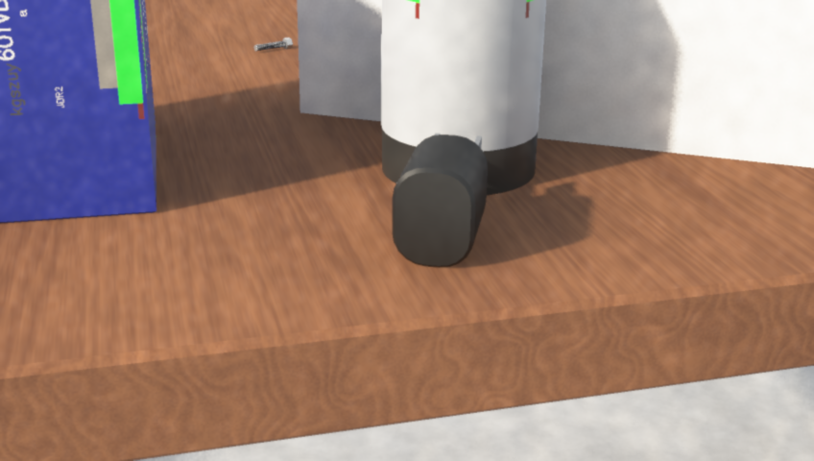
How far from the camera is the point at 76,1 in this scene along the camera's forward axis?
0.30 m

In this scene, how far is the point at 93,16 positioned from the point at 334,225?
0.09 metres

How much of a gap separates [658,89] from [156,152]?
6.87 inches

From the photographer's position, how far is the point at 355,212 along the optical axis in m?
0.33

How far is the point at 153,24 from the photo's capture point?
550 mm

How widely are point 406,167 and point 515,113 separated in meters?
0.06

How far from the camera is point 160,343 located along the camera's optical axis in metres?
0.26

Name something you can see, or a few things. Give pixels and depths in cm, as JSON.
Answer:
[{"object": "charger", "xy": [440, 201], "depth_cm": 28.6}]

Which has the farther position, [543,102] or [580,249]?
[543,102]

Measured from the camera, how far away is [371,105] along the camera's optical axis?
40.9 centimetres

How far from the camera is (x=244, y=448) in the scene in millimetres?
1464

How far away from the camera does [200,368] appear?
10.07 inches

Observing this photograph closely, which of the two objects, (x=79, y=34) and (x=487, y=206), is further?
(x=487, y=206)

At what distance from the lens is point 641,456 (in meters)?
1.46

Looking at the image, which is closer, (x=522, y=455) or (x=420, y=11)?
(x=420, y=11)

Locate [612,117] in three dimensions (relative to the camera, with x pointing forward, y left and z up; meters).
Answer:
(0.384, -0.073, 0.040)

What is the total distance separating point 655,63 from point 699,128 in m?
0.03

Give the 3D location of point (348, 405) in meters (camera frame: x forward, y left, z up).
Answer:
(0.271, 0.014, -0.044)
